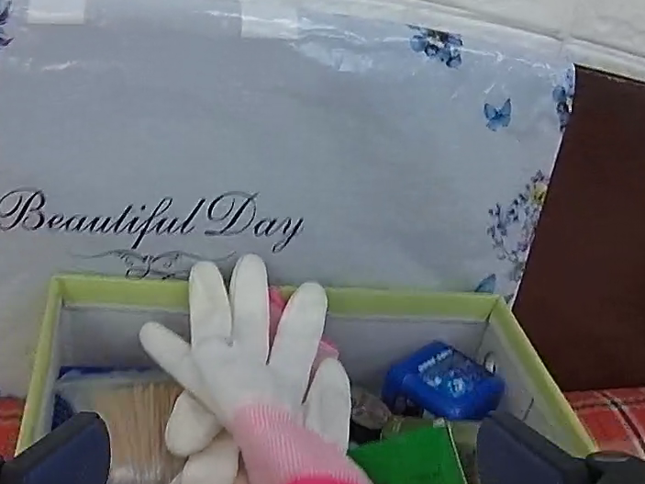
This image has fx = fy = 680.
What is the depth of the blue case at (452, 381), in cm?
42.1
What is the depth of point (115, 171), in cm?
35.3
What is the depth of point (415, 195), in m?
0.392
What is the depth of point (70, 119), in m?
0.335
